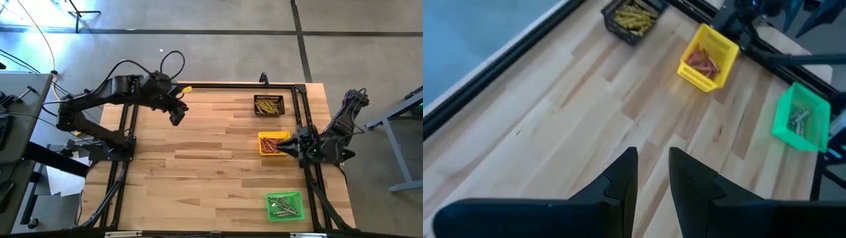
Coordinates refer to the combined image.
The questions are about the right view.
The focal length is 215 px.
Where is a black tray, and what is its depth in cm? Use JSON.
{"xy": [629, 16], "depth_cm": 53.9}
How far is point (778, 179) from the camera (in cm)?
50.0
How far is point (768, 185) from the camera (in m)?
0.488
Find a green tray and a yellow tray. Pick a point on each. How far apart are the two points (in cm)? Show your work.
Green tray: at (801, 119), depth ≈ 57.0 cm
Yellow tray: at (706, 58), depth ≈ 56.2 cm
Gap in the image plane ≈ 30.5 cm
Depth gap = 57.0 − 56.2 = 0.8 cm
Total distance = √(gap in the image plane² + depth gap²) = √(30.5² + 0.8²) = 30.5 cm
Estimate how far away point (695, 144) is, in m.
0.480
